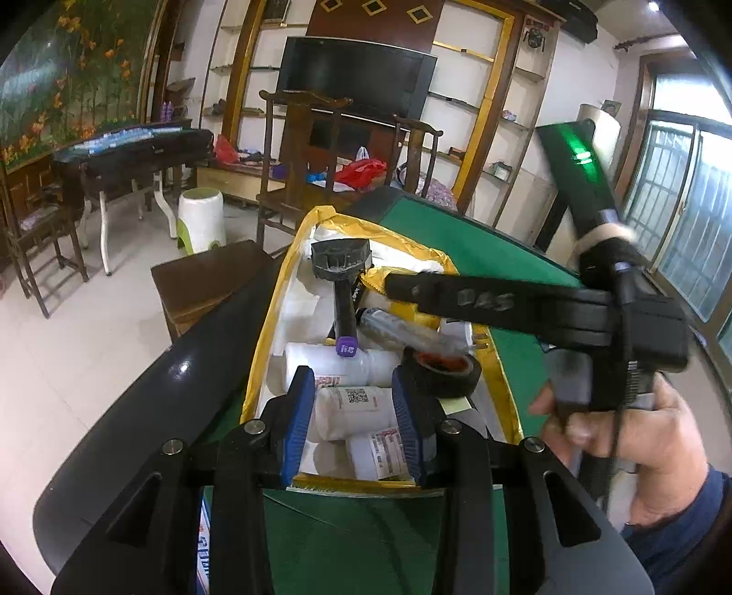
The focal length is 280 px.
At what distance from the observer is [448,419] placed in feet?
0.269

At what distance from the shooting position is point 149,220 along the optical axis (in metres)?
1.667

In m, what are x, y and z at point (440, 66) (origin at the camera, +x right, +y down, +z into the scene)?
(0.658, -1.739, 1.479)

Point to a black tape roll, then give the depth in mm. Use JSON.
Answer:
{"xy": [442, 371], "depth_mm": 165}

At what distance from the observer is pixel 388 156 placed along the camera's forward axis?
195.1 cm

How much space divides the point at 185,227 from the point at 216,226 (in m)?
0.179

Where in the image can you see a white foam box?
[270,348]

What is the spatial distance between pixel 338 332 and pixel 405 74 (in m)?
2.132

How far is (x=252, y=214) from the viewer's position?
2.061 m

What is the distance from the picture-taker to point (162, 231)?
1594 millimetres

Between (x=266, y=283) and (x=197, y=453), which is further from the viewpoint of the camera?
(x=266, y=283)

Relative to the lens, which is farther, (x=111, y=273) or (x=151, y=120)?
(x=151, y=120)

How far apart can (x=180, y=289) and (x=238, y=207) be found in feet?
5.748

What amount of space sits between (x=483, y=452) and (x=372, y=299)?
0.192m

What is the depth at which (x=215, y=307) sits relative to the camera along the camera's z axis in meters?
0.228

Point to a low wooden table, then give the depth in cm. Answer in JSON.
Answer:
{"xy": [206, 284], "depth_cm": 64.2}

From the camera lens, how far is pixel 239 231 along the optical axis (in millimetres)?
1816

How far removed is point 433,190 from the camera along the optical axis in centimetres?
181.6

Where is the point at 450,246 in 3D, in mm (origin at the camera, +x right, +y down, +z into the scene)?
(176, -96, 476)
